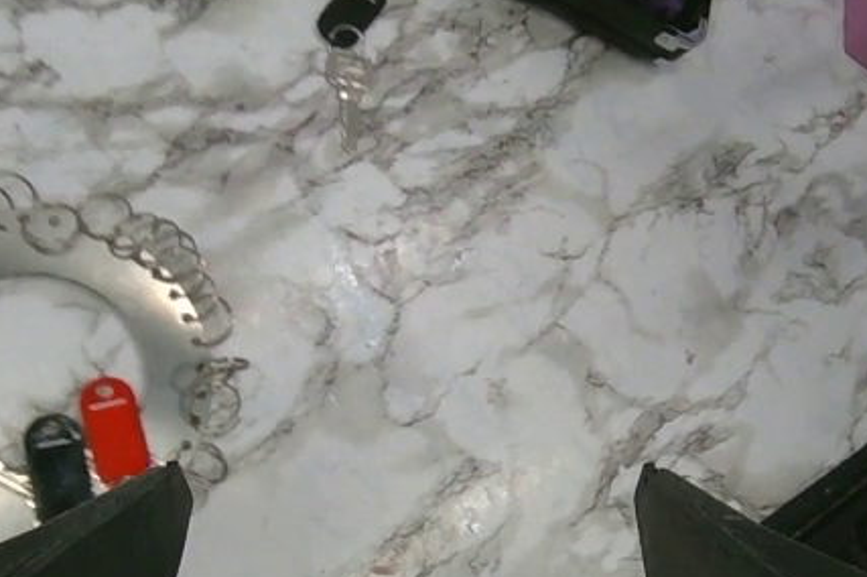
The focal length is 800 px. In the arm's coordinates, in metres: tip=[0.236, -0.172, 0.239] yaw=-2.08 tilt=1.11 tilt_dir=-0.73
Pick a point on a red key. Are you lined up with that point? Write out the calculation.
Red key: at (110, 413)
Where the gripper would land if it went straight down: (228, 516)
Offset right in the picture ≈ -0.051 m
Offset up in the picture ≈ 0.040 m
Picture right, in the arm's axes = (cos(yaw), sin(yaw)) = (cos(-2.08), sin(-2.08)) = (-0.487, -0.873)
Picture up, in the arm's axes = (-sin(yaw), cos(yaw)) = (0.873, -0.487)
Move = offset right × picture right + offset up × picture up = -0.051 × (-0.487, -0.873) + 0.040 × (0.873, -0.487) = (0.060, 0.025) m
Goal = tip + move = (0.236, -0.172) + (0.060, 0.025) = (0.296, -0.147) m
Length of the move = √(0.060² + 0.025²) = 0.065 m
Lined up (within 0.02 m)? 0.065 ≥ 0.02, so no
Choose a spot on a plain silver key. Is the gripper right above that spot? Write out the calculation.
Plain silver key: at (346, 68)
Where the gripper would land if it went straight down: (228, 516)
Offset right in the picture ≈ 0.045 m
Offset up in the picture ≈ 0.221 m
Picture right, in the arm's axes = (cos(yaw), sin(yaw)) = (cos(-2.08), sin(-2.08)) = (-0.487, -0.873)
Picture up, in the arm's axes = (-sin(yaw), cos(yaw)) = (0.873, -0.487)
Move = offset right × picture right + offset up × picture up = 0.045 × (-0.487, -0.873) + 0.221 × (0.873, -0.487) = (0.171, -0.147) m
Goal = tip + move = (0.236, -0.172) + (0.171, -0.147) = (0.407, -0.319) m
Length of the move = √(0.171² + (-0.147)²) = 0.225 m
Lined up (within 0.02 m)? 0.225 ≥ 0.02, so no
